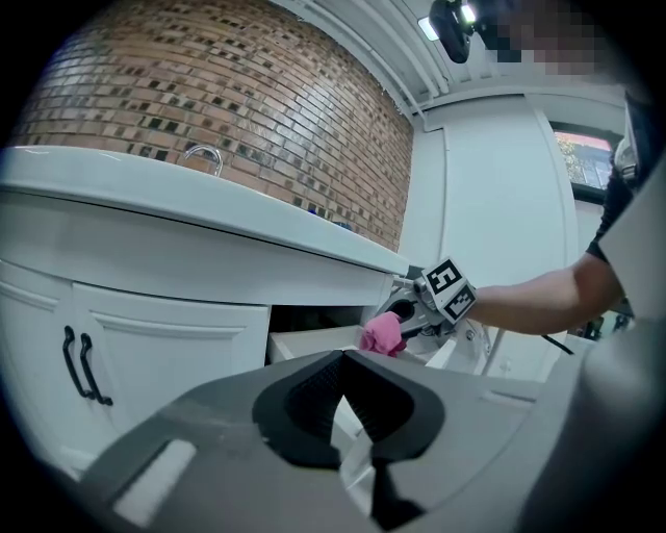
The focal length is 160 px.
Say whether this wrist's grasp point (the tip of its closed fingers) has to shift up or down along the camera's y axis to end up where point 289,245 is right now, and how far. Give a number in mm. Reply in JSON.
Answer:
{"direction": "up", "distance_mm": 87}

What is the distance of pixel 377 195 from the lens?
105.2 centimetres

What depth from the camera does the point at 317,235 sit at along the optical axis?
0.734 feet

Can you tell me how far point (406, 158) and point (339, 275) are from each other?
155.3 cm

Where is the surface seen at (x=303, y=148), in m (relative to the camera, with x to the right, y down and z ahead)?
(-0.163, -0.596, 0.657)

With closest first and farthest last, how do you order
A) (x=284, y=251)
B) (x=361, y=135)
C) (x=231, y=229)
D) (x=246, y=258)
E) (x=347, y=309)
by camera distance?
(x=231, y=229), (x=246, y=258), (x=284, y=251), (x=347, y=309), (x=361, y=135)

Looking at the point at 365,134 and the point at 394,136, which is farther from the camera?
the point at 394,136

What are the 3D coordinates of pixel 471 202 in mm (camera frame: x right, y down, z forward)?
(1034, -507, 926)

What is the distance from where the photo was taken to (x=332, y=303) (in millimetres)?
313

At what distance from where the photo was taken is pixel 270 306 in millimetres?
236

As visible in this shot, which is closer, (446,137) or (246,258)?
(246,258)

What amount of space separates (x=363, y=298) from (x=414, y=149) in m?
1.76

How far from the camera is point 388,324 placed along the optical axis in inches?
9.81

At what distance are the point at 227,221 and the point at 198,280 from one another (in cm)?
8.8

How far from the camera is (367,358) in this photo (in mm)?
93

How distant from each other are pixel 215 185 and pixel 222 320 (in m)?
0.17

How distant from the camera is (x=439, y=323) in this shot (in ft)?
0.75

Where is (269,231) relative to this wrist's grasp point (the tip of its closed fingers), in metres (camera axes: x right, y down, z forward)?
(-0.089, -0.098, 0.068)

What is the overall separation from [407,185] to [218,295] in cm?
161.5

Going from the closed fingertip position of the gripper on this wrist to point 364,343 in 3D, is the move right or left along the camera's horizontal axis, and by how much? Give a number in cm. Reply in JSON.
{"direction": "right", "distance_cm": 4.0}

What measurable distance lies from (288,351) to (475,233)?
4.371ft

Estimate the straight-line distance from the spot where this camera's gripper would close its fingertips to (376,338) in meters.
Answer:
0.15

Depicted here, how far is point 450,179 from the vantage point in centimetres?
104.3

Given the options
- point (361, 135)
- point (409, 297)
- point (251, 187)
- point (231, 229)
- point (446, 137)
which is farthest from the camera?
point (446, 137)

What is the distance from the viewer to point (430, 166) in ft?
3.88

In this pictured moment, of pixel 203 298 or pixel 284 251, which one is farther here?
pixel 284 251

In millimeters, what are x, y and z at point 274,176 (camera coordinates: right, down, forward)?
(-273, -406, 606)
